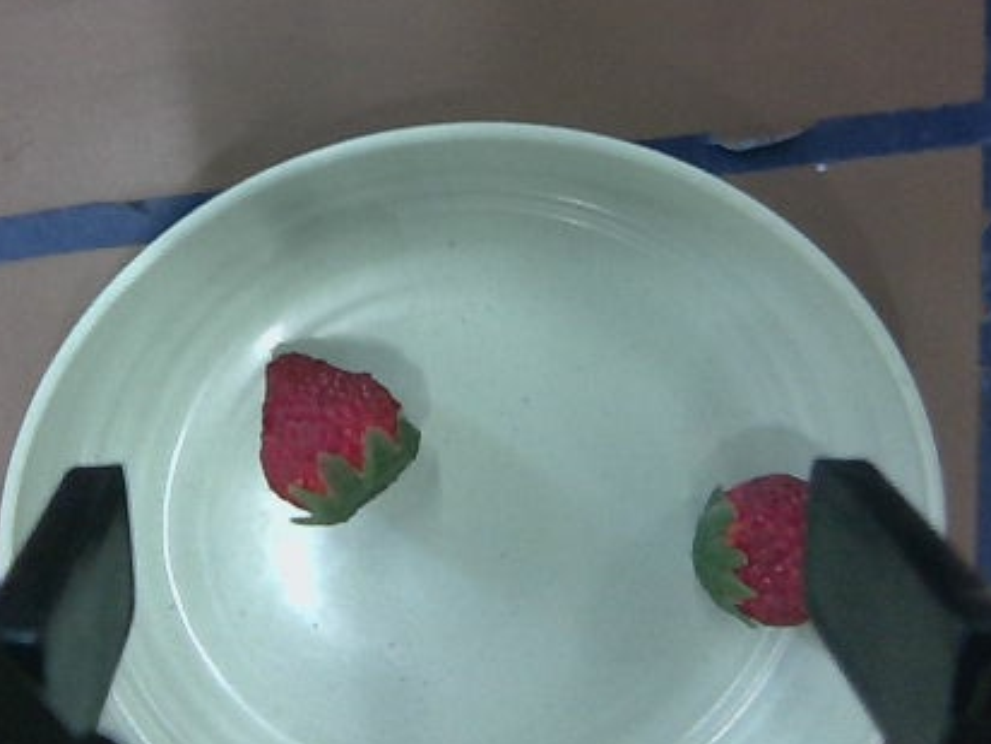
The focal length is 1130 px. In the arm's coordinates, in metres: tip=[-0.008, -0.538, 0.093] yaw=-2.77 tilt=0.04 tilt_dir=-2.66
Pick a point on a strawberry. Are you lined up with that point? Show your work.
Strawberry: at (335, 441)
Where the gripper would land: (432, 318)
Offset right in the image ≈ -0.021 m
Offset up in the image ≈ -0.018 m
Image right, in the arm's axes = (cos(yaw), sin(yaw)) = (cos(-2.77), sin(-2.77)) = (-0.932, -0.363)
Image up, in the arm's axes = (-sin(yaw), cos(yaw)) = (0.363, -0.932)
Move = offset right × image right + offset up × image up = -0.021 × (-0.932, -0.363) + (-0.018) × (0.363, -0.932) = (0.013, 0.024) m
Target = tip + move = (-0.008, -0.538) + (0.013, 0.024) = (0.005, -0.514) m
Distance to move = √(0.013² + 0.024²) = 0.027 m
Lined up (within 0.02 m)? 0.027 ≥ 0.02, so no
